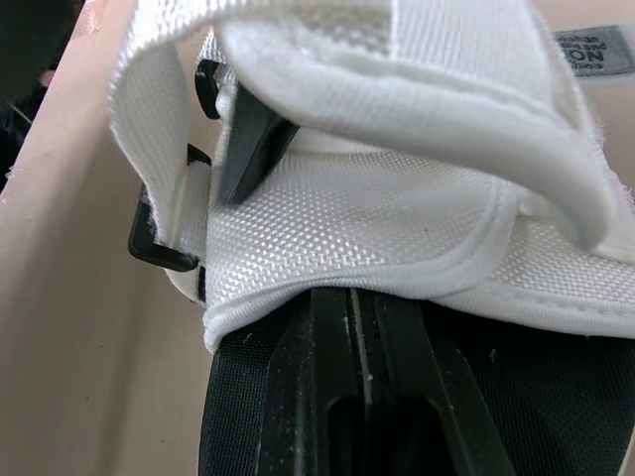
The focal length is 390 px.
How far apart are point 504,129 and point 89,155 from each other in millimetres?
222

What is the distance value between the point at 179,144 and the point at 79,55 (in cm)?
29.7

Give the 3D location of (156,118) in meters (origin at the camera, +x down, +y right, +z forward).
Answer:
(-0.022, -0.030, 0.072)

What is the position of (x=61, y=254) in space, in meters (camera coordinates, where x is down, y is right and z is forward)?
(0.008, -0.113, 0.172)

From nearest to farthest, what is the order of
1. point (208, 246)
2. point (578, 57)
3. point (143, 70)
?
1. point (143, 70)
2. point (208, 246)
3. point (578, 57)

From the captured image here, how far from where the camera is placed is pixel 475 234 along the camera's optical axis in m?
0.07

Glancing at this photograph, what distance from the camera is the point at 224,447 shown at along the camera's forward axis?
0.08 m

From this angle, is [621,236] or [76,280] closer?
[621,236]

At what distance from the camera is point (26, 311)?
156mm

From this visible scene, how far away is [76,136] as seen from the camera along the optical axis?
23.3 centimetres

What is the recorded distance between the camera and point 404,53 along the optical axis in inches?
2.20

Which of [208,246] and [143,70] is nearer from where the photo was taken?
[143,70]

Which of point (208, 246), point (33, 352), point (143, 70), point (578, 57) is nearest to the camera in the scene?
point (143, 70)

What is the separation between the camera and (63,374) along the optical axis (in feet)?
0.44

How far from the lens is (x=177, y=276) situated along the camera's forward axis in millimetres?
99

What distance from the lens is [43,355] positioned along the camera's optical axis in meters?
0.14

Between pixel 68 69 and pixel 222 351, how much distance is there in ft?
1.00

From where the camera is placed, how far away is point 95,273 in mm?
160

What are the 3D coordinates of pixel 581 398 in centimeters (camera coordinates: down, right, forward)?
(3.2, 5.3, 7.6)

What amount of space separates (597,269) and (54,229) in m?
0.21

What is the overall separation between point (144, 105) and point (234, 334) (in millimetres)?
48
